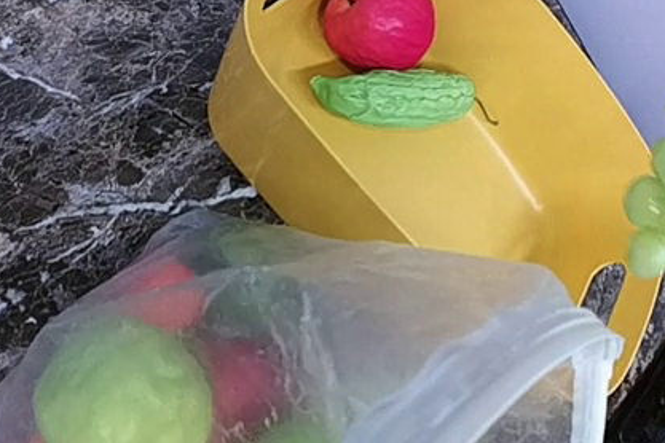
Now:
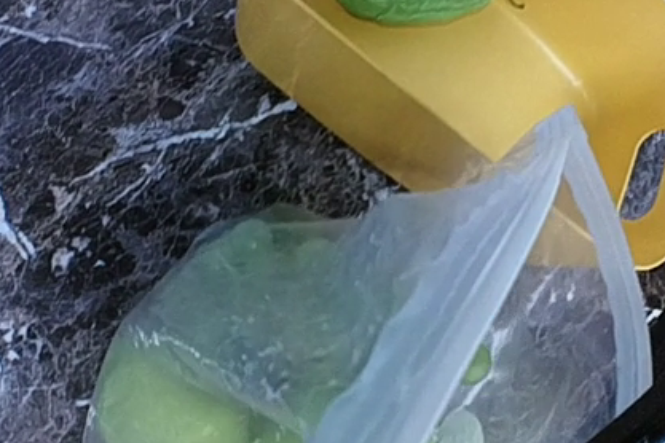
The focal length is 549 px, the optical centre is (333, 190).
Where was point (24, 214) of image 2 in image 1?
out of view
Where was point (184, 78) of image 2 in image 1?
[147, 145]
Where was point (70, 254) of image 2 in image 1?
[3, 305]
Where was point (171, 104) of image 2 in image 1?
[130, 169]
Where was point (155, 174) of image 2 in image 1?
[102, 239]
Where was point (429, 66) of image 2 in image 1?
[395, 172]
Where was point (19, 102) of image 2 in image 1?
out of view
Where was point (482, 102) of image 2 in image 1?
[442, 216]
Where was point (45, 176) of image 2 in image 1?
out of view
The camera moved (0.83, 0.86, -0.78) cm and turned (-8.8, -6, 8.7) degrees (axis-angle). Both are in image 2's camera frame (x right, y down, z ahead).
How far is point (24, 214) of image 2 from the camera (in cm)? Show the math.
Match in image 1: out of view, so can't triangulate
Depth: about 28.2 cm
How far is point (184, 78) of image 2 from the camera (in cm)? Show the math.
Match in image 1: (147, 145)
Lens distortion: too large to triangulate
Depth: about 32.8 cm
